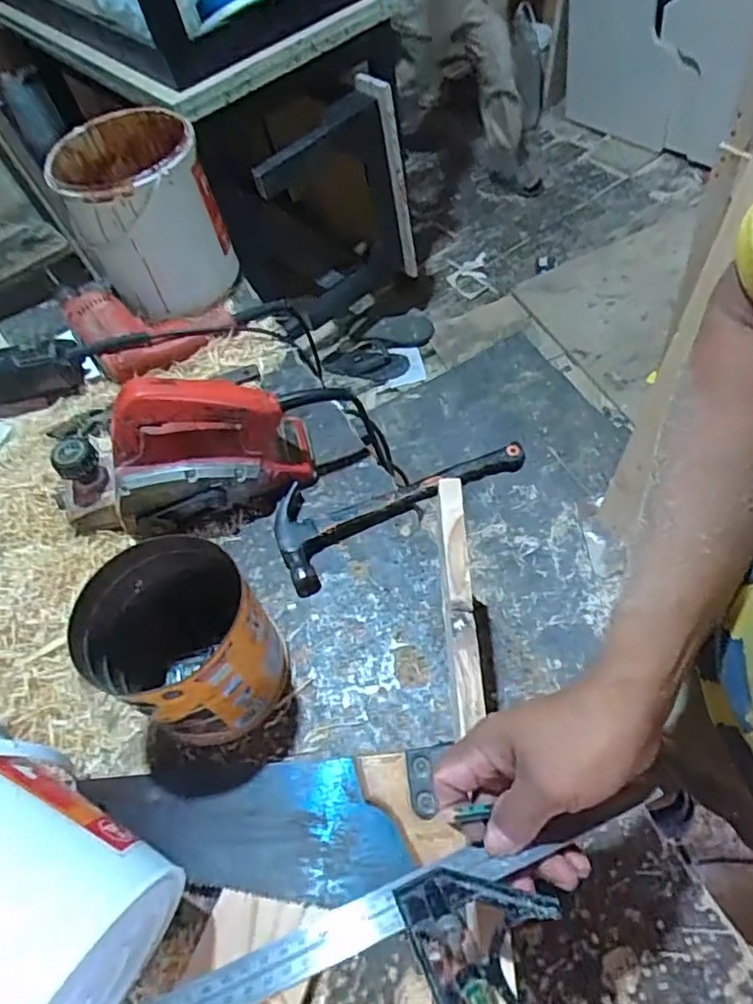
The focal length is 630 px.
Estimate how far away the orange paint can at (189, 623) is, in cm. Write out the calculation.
Edges: (120, 553), (239, 739)
True size ≈ 18.5 cm
Size in pixels = √((239 − 120)² + (739 − 553)²) = 221 px
Depth = focal length × true size ÷ size in pixels = 630 × 18.5 ÷ 221 = 52.7 cm
